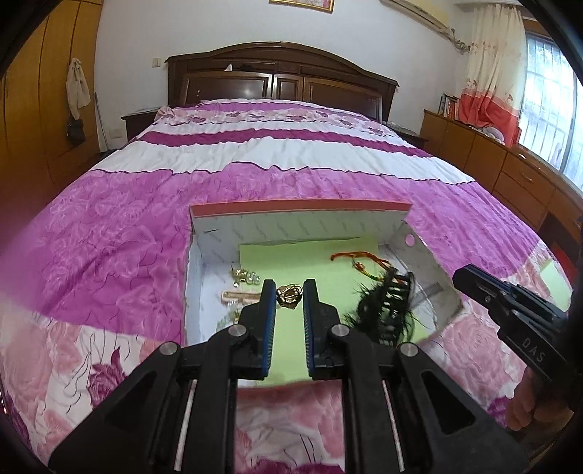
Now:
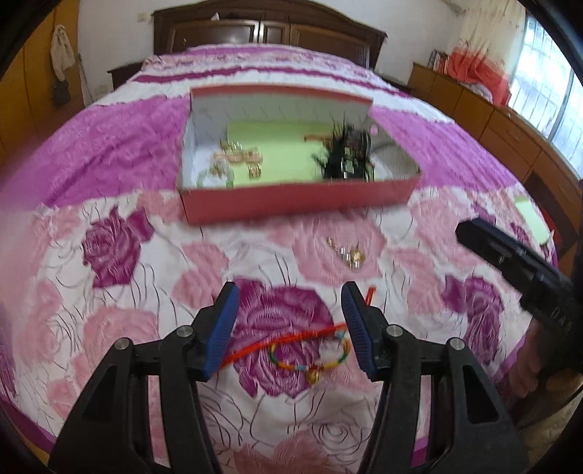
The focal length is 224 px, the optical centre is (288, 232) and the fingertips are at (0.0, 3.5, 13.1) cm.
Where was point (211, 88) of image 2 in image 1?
[218, 205]
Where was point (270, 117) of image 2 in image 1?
[290, 235]
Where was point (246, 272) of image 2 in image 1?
[270, 454]
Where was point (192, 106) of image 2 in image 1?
[196, 224]
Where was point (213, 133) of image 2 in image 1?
[222, 254]
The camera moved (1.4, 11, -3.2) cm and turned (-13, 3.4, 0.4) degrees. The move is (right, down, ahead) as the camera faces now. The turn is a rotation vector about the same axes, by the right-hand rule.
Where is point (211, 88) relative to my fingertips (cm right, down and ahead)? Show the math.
In image 1: (218, 205)
Lens distortion: too large to triangulate
Estimated depth ≈ 22.6 cm
Right of the camera ≈ -9.6 cm
Down from the camera ≈ -18.0 cm
From the fingertips = (right, down, depth) − fingertips = (-9.6, -18.0, 22.6) − (0.0, 3.5, 13.1) = (-9.6, -21.5, 9.5) cm
Would the fingertips close on that exact spot? no
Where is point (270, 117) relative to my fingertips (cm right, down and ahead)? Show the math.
In image 1: (290, 235)
Lens distortion: too large to triangulate
Estimated depth ≈ 29.2 cm
Right of the camera ≈ -2.5 cm
Down from the camera ≈ -16.5 cm
From the fingertips = (right, down, depth) − fingertips = (-2.5, -16.5, 29.2) − (0.0, 3.5, 13.1) = (-2.5, -20.0, 16.1) cm
Would the fingertips close on that exact spot? no
